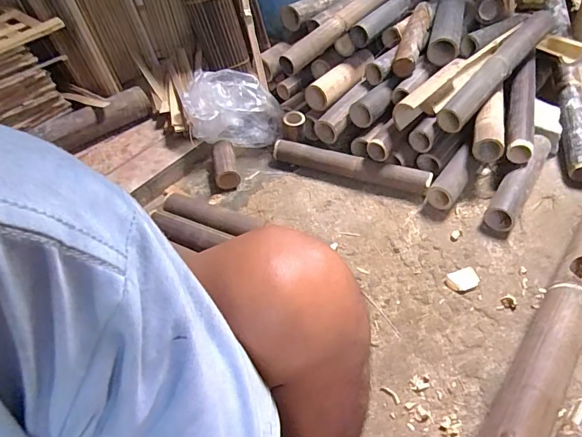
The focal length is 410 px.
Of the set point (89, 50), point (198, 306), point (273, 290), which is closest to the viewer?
point (198, 306)

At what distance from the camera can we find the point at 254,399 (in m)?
0.259

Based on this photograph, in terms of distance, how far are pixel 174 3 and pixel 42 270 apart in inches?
48.76

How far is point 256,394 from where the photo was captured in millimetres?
263

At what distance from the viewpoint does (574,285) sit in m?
0.652

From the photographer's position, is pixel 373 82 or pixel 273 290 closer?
pixel 273 290

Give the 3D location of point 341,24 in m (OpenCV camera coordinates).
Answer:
(0.128, -0.487, 1.017)

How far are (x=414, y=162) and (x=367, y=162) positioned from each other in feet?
0.398

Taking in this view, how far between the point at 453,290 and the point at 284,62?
638mm

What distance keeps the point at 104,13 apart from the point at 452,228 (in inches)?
45.03

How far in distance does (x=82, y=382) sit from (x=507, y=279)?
0.811 metres

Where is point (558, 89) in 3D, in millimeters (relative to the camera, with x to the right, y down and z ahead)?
(730, -350, 1060)

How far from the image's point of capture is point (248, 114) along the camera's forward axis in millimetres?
1061

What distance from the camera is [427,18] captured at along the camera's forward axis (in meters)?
1.091

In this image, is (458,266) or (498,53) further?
(498,53)

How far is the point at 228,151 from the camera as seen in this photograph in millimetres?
1012

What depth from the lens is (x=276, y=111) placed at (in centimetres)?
103.7

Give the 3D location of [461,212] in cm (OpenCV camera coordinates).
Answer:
(39.6, -1.4, 91.9)

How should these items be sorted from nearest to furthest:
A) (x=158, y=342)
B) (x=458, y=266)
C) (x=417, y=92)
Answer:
(x=158, y=342) → (x=458, y=266) → (x=417, y=92)

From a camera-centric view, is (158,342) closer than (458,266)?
Yes

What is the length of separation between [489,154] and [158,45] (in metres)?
1.011

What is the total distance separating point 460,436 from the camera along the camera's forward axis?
61.6cm

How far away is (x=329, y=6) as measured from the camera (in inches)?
42.85
